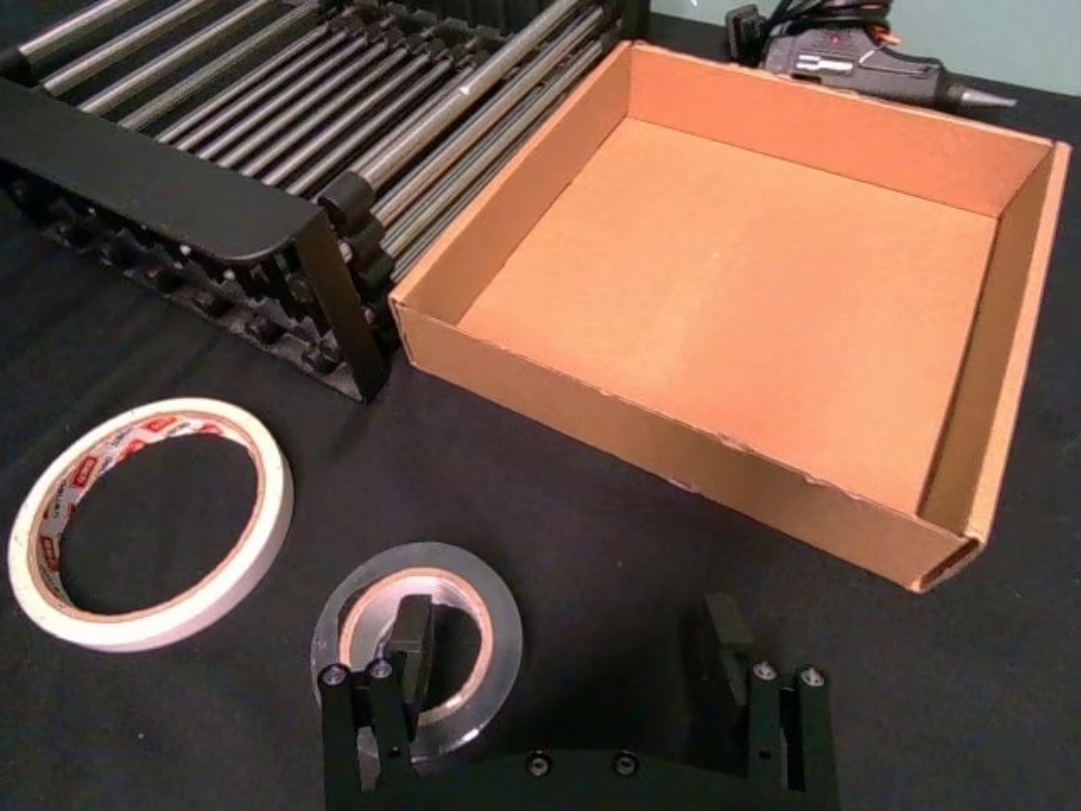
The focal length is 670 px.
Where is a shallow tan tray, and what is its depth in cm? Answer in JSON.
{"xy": [744, 281], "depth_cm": 28.7}
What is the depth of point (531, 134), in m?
0.294
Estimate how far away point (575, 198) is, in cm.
32.4
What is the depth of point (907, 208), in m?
0.309
